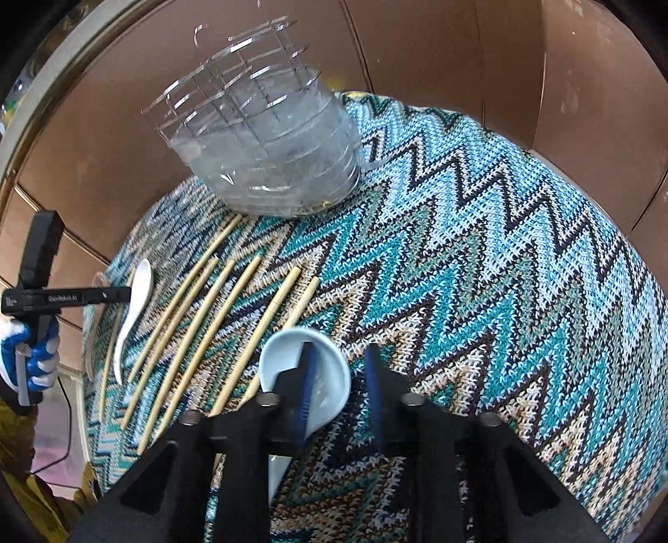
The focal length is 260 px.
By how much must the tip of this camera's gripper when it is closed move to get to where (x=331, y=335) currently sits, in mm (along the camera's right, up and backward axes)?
(-6, 8, -15)

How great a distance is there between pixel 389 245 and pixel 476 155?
11.7cm

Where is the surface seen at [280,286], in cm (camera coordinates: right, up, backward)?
(-3.8, -0.1, -16.4)

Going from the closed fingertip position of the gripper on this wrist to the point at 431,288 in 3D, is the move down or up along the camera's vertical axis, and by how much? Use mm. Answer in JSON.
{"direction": "up", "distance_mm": 34}

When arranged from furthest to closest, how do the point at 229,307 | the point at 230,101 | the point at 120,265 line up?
the point at 120,265 > the point at 229,307 > the point at 230,101

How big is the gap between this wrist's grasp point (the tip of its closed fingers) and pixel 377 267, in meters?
0.058

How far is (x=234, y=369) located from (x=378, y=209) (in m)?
0.146

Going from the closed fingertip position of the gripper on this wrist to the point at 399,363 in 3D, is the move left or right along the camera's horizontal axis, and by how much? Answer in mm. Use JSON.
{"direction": "right", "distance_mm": 30}

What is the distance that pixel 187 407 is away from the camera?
147 mm

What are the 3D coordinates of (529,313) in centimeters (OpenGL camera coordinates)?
(10.6, -1.6, -11.5)

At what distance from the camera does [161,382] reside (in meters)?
0.163

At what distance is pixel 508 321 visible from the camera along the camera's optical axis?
11.8cm

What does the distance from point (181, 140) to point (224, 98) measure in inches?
2.61

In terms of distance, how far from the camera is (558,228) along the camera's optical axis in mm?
128

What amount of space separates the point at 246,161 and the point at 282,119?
4.1 cm

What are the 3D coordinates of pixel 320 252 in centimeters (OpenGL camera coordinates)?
(-1.3, 2.2, -17.4)

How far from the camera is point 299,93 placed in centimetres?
11.0

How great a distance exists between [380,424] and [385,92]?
0.471m

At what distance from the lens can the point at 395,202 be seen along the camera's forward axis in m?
0.178

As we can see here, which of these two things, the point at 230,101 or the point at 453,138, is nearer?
the point at 230,101

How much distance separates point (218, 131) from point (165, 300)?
16.2 cm

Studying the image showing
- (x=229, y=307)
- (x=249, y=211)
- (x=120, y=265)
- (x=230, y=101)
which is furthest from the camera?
(x=120, y=265)

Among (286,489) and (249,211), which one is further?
(249,211)

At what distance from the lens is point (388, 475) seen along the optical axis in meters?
0.101

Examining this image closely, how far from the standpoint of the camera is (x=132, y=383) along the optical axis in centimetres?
17.1

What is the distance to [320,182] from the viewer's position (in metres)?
0.161

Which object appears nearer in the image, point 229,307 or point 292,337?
point 292,337
